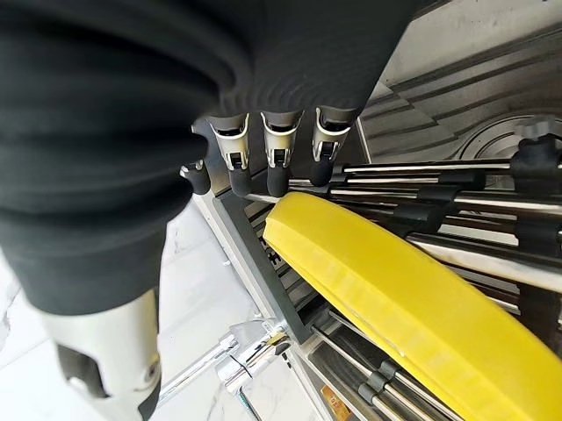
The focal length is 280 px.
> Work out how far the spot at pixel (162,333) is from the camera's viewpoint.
Roughly 48.0 centimeters.
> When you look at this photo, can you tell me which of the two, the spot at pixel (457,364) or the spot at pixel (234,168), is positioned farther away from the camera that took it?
The spot at pixel (234,168) lies farther out.
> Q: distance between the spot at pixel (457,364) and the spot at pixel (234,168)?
I'd say 14.0 centimeters.
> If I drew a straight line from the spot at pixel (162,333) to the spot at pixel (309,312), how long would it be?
I'd say 26.5 centimeters.
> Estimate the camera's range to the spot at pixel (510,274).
8.9 centimeters or so.
